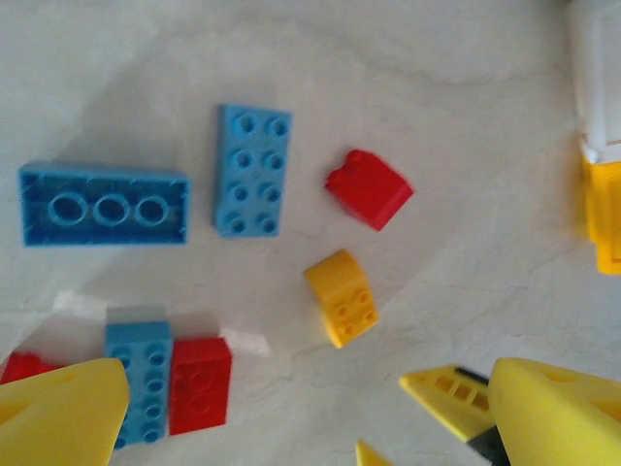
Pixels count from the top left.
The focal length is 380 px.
**Question:** To push the studs-up blue brick at pixel (253, 138) away from the smooth red block at pixel (372, 191), which side of the studs-up blue brick at pixel (253, 138) does my hand go on, right or left, from the camera's view?
[A] left
[B] right
**Answer:** [B]

**Question:** Sliding the smooth red block at pixel (372, 191) away from the studs-up blue brick at pixel (253, 138)? Push it right or left, as the camera sees it?
[A] left
[B] right
**Answer:** [B]

